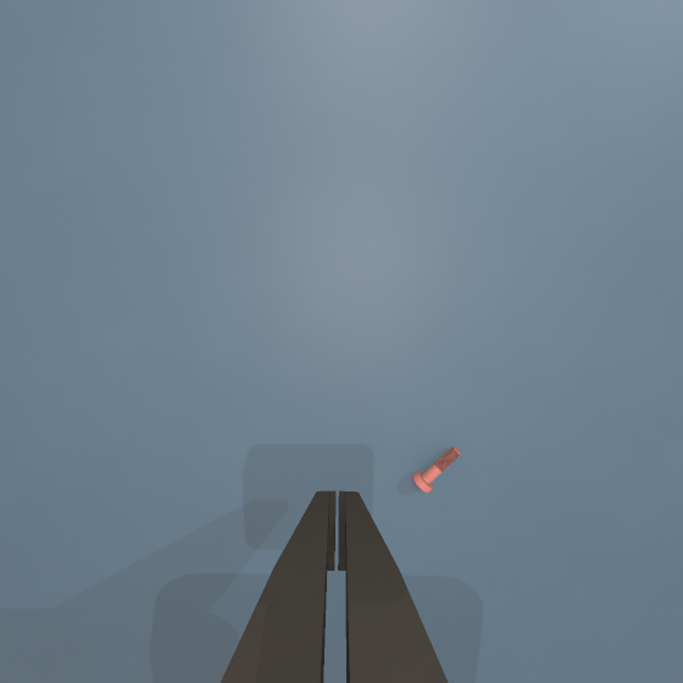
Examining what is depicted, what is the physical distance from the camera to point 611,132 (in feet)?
0.51

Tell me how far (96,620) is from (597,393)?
266mm

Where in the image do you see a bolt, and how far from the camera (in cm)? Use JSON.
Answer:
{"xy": [436, 470], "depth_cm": 18.3}

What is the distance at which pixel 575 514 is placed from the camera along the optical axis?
197 mm

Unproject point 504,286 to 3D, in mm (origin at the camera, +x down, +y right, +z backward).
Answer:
(-22, 66, -169)

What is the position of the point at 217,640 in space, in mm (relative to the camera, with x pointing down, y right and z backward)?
(155, -64, -217)

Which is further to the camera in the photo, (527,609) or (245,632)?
(527,609)

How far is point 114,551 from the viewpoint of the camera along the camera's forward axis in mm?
203

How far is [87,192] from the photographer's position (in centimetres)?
16.0

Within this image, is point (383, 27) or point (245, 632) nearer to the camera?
point (245, 632)

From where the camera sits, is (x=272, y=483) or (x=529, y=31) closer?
(x=529, y=31)

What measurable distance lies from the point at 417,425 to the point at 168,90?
163 millimetres

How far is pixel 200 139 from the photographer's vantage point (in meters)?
0.15

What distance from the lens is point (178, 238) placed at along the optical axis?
0.538 feet

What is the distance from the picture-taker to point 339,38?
146mm

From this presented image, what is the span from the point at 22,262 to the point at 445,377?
0.18 m

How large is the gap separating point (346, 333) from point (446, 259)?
0.05 meters

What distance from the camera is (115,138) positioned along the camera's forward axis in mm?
155
